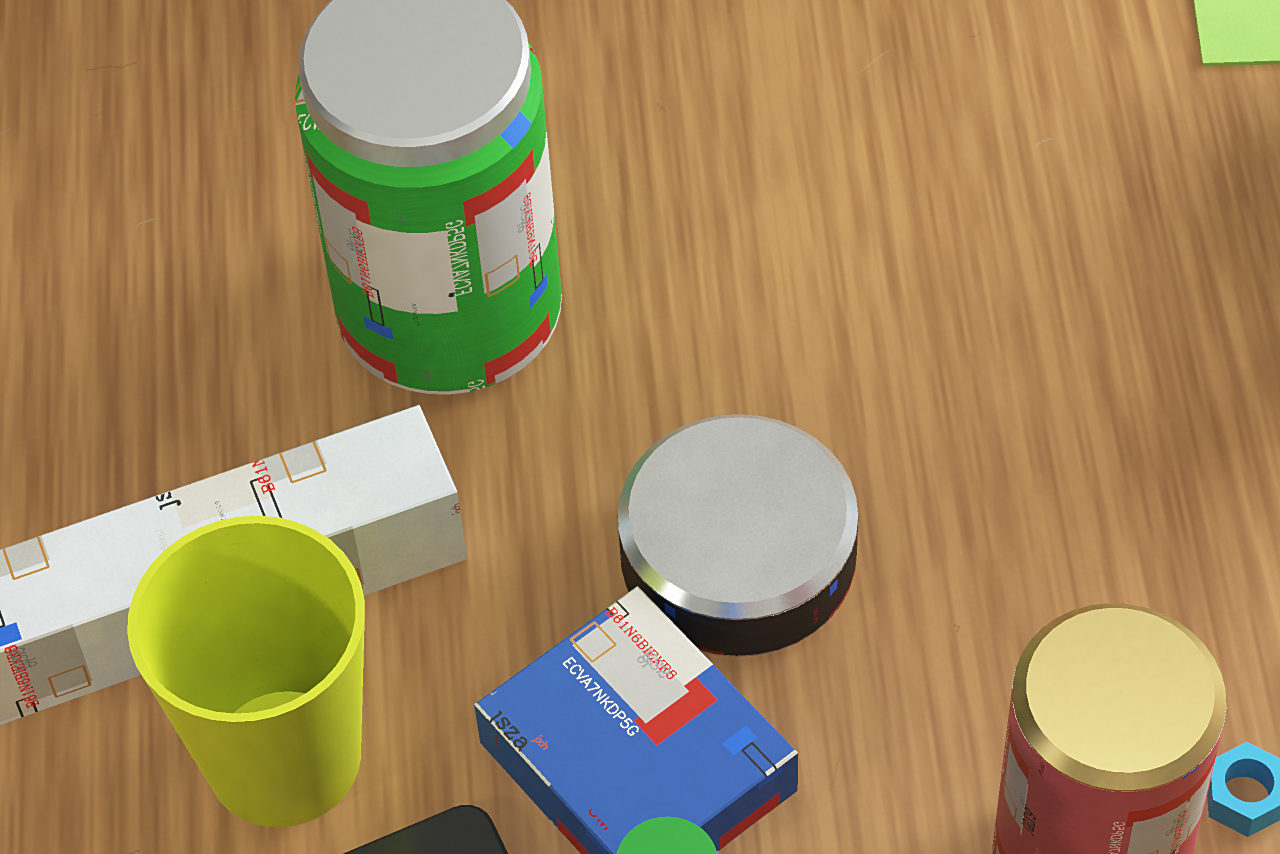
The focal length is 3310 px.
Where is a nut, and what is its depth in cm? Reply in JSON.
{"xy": [1238, 809], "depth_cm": 112.0}
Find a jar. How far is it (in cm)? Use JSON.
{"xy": [431, 188], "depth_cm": 112.9}
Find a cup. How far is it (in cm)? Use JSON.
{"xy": [255, 652], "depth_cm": 114.9}
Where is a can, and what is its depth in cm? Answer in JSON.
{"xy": [740, 533], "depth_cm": 116.2}
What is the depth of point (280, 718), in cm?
105.9
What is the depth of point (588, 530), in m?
1.206
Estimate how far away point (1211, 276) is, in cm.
125.9
